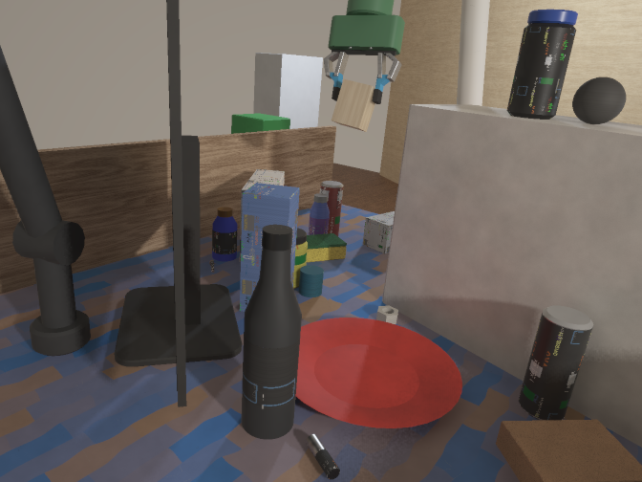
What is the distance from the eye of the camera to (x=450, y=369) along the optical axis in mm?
644

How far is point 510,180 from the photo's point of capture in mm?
632

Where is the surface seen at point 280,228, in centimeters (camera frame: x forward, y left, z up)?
(47.1, 4.0, 1.3)

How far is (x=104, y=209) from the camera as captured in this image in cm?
88.6

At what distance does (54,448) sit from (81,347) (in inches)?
7.20

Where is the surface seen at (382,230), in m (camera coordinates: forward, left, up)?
(1.068, -0.136, 0.024)

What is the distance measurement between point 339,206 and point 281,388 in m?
0.652

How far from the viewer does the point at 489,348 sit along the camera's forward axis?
2.287 feet

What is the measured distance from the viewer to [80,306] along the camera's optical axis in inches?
29.36

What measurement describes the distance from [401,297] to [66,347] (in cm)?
51.2

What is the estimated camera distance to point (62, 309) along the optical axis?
2.019 ft

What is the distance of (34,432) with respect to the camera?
494 millimetres

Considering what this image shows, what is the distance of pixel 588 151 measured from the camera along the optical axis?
556mm

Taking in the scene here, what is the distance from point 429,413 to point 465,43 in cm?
67.0

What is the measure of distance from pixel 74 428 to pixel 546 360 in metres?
0.534

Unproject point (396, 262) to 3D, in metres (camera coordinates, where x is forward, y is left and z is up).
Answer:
(0.808, -0.127, -0.036)

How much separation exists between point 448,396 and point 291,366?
0.216m

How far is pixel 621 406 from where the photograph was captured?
57.3 cm

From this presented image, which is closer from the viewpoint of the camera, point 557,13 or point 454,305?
point 557,13
